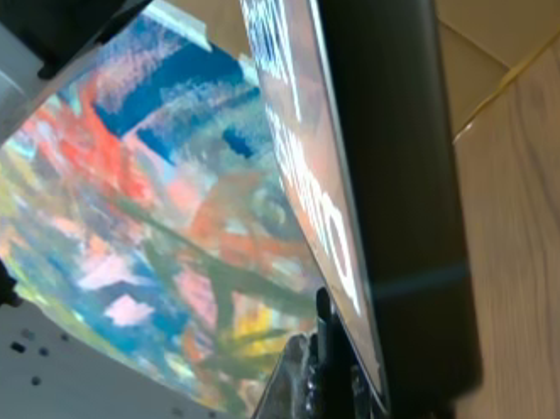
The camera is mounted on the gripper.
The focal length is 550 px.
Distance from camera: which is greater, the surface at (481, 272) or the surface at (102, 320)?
The surface at (102, 320) is farther.

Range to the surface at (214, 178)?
Somewhere near 1022 mm.

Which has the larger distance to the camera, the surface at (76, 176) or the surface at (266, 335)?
The surface at (266, 335) sits farther back.

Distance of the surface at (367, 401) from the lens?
I'd say 71 mm.

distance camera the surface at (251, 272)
Estimated at 1184 mm.

